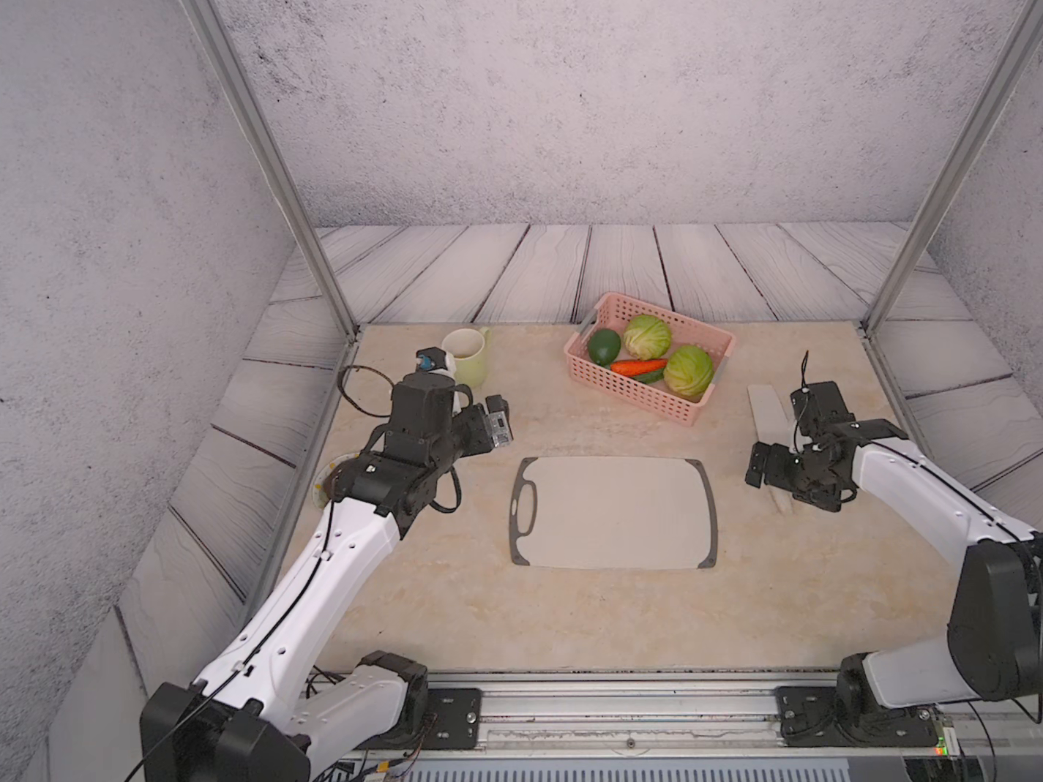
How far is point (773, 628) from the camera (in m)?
0.826
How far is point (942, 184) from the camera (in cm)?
99.3
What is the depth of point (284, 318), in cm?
103.0
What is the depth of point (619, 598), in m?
0.853
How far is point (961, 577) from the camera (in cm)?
46.0
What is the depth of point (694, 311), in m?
1.246
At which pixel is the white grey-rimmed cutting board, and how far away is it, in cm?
(653, 512), 94.7 cm
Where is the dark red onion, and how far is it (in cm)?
(330, 482), 91.9 cm
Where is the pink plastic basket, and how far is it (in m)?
(610, 311), 1.216 m
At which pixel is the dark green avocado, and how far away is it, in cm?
(603, 347), 114.9 cm
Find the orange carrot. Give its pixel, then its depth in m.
(626, 369), 1.128 m
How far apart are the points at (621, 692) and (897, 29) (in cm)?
105.0
